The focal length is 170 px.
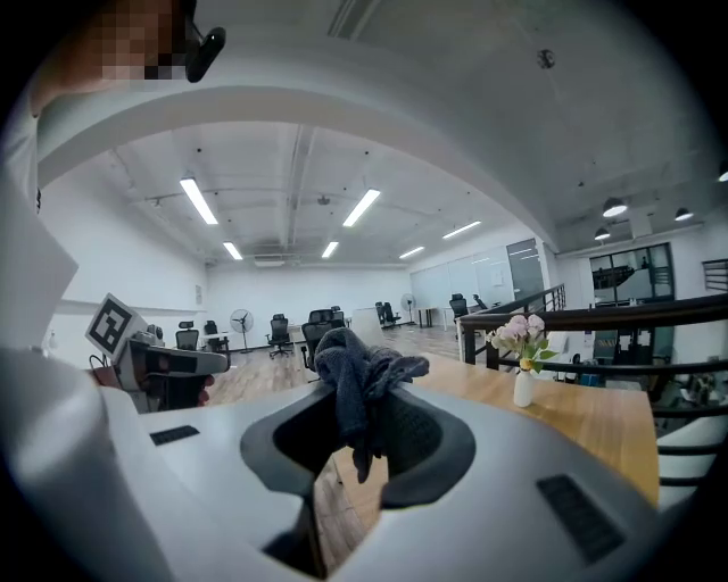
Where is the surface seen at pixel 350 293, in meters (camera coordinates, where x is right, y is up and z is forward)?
(-0.430, 0.032, 5.749)

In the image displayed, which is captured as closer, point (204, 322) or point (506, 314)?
point (506, 314)

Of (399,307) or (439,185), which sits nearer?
(439,185)

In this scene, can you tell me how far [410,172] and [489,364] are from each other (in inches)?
133.60

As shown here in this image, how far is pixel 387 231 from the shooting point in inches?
204.43

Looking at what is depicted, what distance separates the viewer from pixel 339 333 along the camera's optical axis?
4.18 inches

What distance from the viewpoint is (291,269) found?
517.4 cm

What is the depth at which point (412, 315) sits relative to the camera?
249.24 inches

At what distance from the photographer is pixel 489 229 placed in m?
4.146

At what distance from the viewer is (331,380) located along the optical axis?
0.091m

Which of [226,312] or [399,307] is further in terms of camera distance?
[399,307]

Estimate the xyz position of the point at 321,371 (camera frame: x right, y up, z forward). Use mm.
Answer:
(-25, -45, 96)

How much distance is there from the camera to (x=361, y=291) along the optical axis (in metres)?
5.876

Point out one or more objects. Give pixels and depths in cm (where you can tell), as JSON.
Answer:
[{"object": "table", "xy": [581, 415]}, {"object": "cloth", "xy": [354, 363], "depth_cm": 9.4}]

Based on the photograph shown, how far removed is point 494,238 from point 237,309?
306.79 inches

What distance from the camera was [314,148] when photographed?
2.069 meters

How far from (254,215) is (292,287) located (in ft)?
8.176

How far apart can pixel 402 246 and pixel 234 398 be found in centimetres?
631.0
